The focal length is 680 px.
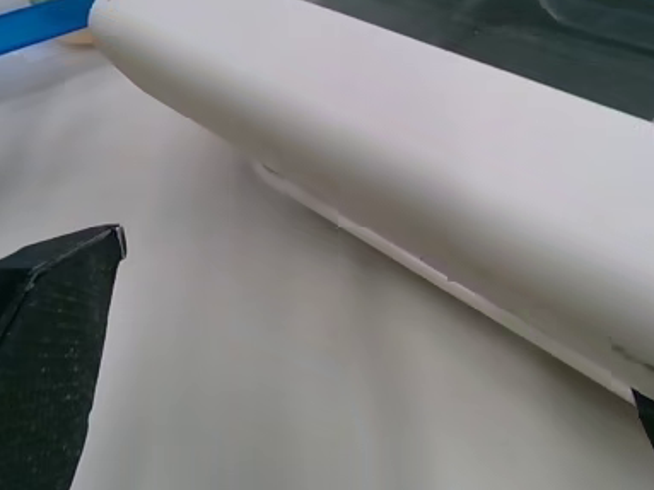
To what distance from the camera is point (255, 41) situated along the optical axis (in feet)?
0.41

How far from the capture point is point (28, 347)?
0.07 metres

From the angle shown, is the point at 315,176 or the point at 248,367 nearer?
the point at 315,176

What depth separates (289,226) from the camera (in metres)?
0.29

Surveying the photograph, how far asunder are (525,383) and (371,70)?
0.14 metres

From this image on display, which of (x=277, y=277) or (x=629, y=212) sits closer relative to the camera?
(x=629, y=212)

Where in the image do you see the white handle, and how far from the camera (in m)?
[451, 175], 0.090 m

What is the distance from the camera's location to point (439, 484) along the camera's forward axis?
19.6cm

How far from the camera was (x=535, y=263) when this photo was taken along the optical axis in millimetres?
82

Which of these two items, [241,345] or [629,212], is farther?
[241,345]

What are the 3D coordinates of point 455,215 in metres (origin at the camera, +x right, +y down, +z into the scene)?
(0.017, -0.004, 0.089)

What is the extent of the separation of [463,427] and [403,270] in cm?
7.0

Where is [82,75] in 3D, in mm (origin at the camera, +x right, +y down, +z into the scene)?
(-157, -109, 425)

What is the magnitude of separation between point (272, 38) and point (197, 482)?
0.455ft

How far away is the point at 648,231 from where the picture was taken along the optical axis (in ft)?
0.24

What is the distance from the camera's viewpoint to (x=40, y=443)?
7.3 centimetres

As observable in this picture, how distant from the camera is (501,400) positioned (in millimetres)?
213

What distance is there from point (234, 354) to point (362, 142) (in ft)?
0.50
